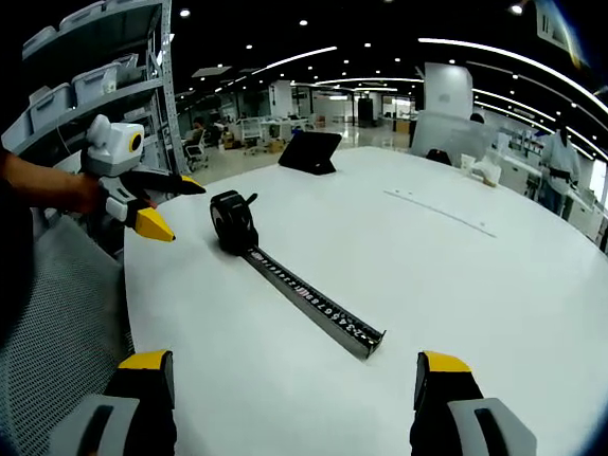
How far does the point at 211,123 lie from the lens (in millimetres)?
4623

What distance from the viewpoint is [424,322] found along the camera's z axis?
20.5 cm

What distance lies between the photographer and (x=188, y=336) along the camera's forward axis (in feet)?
0.64

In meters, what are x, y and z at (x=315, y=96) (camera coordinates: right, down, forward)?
(0.305, -3.281, 4.915)

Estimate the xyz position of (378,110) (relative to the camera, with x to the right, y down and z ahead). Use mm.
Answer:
(1865, -2941, 4829)

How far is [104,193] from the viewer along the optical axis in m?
0.17

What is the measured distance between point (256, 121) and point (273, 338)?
4517 millimetres

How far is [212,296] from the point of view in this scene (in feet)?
0.82

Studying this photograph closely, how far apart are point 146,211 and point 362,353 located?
255 mm

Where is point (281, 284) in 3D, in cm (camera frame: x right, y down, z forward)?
(-2.7, 6.6, 25.6)

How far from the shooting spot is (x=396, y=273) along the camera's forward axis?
276mm

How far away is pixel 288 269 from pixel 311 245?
6.1 centimetres

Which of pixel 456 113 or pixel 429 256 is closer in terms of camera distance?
pixel 429 256

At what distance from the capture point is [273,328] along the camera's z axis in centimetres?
21.1

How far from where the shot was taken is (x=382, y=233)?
363mm

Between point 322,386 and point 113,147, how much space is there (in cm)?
33.7

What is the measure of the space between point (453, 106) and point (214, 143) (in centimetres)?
539.5

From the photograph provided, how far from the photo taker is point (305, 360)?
178 mm

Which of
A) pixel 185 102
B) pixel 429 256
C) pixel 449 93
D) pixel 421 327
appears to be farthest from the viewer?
pixel 185 102

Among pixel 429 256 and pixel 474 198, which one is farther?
pixel 474 198

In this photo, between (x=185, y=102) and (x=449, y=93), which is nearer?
(x=449, y=93)

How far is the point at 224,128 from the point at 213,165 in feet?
5.00

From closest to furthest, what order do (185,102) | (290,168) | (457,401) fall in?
(457,401) < (290,168) < (185,102)
